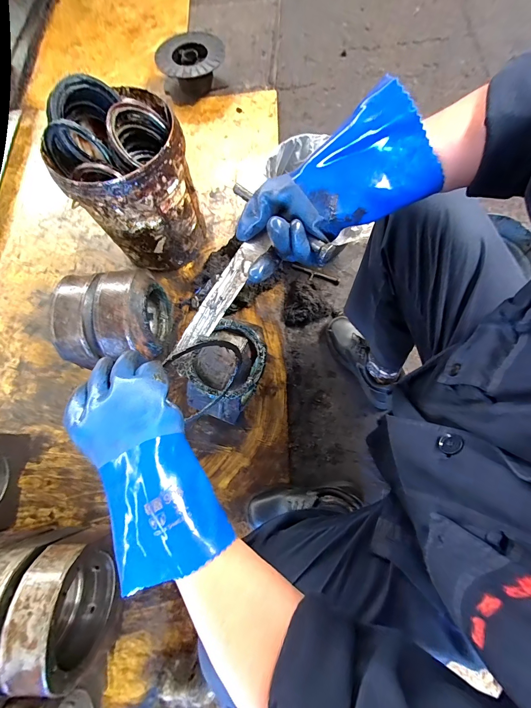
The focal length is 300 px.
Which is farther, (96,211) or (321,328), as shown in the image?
(321,328)

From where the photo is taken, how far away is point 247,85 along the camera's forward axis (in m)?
1.13

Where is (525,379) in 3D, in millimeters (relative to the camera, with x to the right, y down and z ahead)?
(209, 21, 240)

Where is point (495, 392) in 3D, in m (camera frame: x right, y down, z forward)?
(0.199, 0.033, 0.258)

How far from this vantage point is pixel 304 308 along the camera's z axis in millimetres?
795

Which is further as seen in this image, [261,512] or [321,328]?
[321,328]

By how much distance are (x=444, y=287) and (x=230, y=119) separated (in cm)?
104.9

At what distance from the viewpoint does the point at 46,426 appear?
0.78 meters

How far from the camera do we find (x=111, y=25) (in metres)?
1.26

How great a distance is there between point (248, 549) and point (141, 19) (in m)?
1.94

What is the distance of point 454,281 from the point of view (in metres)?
0.41

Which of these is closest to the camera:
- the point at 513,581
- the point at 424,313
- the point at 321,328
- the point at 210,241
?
the point at 513,581

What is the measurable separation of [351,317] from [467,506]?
0.49 m

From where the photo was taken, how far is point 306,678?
0.21m

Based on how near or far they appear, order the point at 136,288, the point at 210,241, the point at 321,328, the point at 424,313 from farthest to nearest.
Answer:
1. the point at 210,241
2. the point at 321,328
3. the point at 136,288
4. the point at 424,313

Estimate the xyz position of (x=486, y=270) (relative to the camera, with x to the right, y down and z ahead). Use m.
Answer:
(0.304, -0.114, 0.409)

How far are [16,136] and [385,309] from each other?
1.41 m

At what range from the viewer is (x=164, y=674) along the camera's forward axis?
1.853 ft

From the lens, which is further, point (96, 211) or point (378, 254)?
point (96, 211)

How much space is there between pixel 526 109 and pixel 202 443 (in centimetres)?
75.8

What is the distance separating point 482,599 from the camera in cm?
18.1

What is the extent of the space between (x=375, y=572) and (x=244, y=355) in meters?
0.39

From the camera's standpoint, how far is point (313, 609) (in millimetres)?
256
